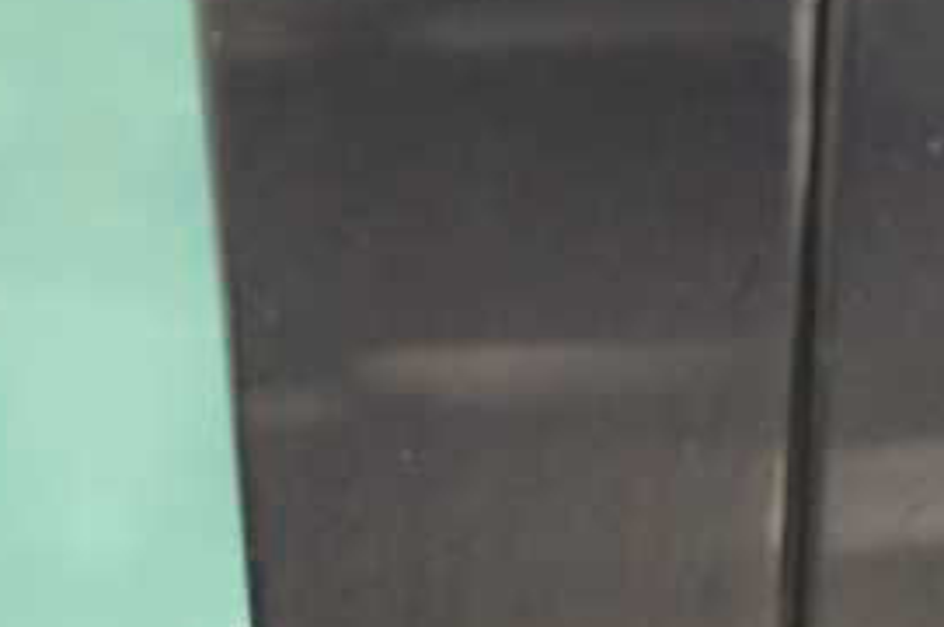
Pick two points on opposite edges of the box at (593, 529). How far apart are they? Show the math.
Physical size ≈ 3.0 cm
Opposite edges: (249, 529), (782, 529)
Apparent size = 782 − 249 = 533 px
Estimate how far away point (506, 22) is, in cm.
11.2
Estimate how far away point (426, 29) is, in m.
0.112
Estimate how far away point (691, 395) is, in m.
0.124
